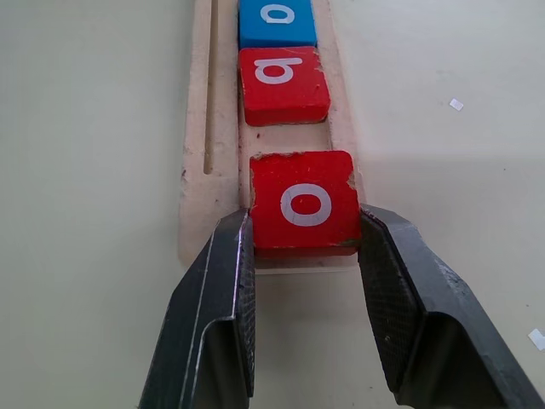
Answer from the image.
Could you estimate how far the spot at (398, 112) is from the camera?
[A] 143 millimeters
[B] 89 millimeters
[A]
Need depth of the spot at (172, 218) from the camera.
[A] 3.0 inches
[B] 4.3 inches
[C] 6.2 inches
[B]
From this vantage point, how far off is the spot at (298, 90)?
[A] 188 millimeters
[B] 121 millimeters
[B]
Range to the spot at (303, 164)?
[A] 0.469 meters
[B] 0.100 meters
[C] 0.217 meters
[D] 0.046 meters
[B]
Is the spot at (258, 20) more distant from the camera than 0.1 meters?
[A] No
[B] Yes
[B]
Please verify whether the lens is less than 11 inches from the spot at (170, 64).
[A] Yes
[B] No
[A]
